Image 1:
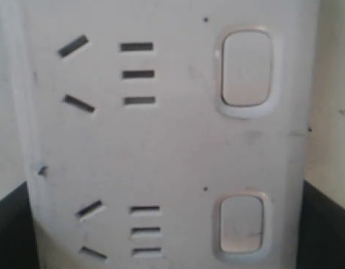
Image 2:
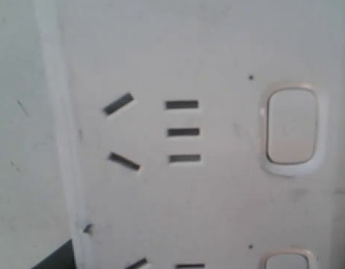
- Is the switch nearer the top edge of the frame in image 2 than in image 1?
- No.
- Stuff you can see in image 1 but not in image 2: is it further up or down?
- Down.
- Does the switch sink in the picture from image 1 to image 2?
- Yes.
